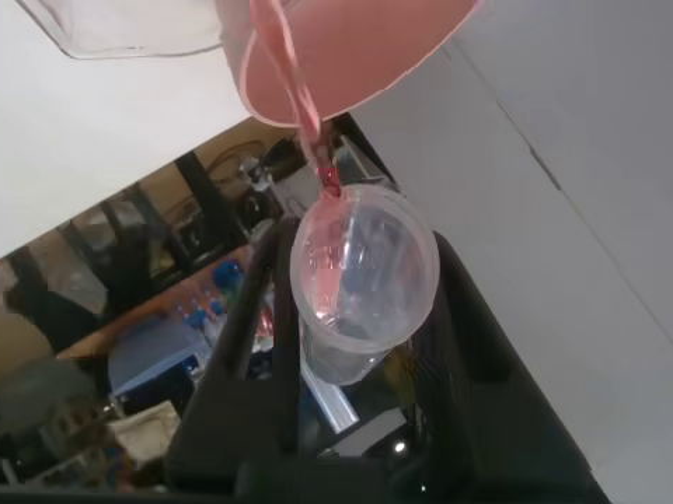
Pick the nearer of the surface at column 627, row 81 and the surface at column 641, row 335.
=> The surface at column 627, row 81
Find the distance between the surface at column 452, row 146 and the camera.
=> 49.5 centimetres
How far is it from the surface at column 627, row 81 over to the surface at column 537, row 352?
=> 35.4 centimetres
